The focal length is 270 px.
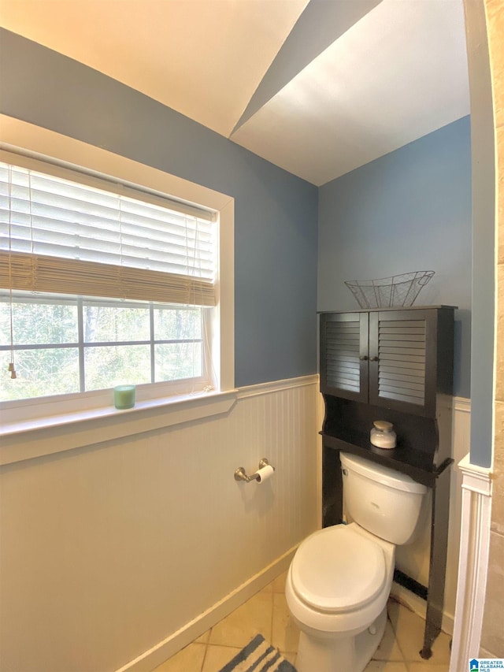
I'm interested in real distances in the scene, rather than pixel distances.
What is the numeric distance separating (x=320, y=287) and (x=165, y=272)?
3.31ft

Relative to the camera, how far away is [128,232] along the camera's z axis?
3.51 ft

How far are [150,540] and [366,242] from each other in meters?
1.78

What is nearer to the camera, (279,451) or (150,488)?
(150,488)

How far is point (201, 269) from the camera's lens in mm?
1255

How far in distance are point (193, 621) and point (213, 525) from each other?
1.34 ft

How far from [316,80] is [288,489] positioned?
1.94 m

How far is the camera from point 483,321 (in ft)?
2.06

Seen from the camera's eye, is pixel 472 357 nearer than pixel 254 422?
Yes

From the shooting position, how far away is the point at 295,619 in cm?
98

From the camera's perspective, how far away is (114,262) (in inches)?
40.3

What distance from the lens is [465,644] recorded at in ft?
2.22

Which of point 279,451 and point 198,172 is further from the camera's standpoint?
point 279,451

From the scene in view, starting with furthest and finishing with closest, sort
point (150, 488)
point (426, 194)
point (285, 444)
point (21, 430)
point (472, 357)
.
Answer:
point (285, 444) → point (426, 194) → point (150, 488) → point (21, 430) → point (472, 357)

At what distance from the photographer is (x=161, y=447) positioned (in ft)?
3.62

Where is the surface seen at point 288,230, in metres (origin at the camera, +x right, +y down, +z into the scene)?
(0.21, -0.61, 1.55)

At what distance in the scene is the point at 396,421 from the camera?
1.37 m

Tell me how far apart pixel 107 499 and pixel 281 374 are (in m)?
0.98

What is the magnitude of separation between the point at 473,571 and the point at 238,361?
1.03 metres

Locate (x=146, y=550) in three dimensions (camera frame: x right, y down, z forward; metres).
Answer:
(-0.42, 0.86, 1.08)

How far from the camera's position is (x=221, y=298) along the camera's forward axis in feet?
4.17

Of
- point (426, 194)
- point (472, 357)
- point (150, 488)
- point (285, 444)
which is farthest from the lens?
point (285, 444)

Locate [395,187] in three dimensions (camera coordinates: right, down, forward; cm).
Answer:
(75, -77, 138)
